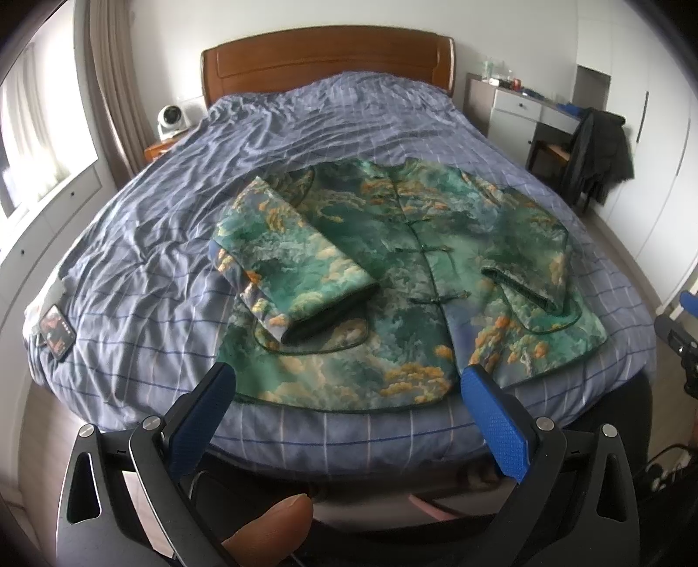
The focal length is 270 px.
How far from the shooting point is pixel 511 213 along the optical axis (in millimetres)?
449

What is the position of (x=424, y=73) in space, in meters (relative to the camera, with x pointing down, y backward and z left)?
(-1.566, -1.421, -0.562)

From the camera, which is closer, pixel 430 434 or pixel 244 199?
pixel 430 434

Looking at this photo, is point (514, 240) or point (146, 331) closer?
point (146, 331)

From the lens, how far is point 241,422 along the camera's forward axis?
27.8 cm

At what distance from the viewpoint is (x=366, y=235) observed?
437 mm

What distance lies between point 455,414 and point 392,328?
0.132 m

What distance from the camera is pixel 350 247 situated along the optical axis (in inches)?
16.52

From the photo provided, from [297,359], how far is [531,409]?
0.319 meters

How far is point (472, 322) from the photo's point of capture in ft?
1.052

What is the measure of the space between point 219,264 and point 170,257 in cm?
18.4

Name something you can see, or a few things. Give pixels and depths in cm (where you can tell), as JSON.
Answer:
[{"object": "bed", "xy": [131, 227], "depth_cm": 52.9}, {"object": "phone", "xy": [57, 334]}, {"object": "dark coat", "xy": [598, 153]}, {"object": "wooden headboard", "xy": [327, 61], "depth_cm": 136.5}, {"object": "green jacket", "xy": [393, 271], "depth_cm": 37.9}]

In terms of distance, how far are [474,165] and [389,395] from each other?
2.453 ft

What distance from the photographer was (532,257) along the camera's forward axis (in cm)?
37.1

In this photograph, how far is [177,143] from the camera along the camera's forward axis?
3.384 feet

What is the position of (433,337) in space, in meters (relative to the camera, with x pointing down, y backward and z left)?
(0.057, -0.311, -0.104)

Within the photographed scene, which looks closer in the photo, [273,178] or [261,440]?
[261,440]

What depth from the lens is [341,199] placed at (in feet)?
1.755
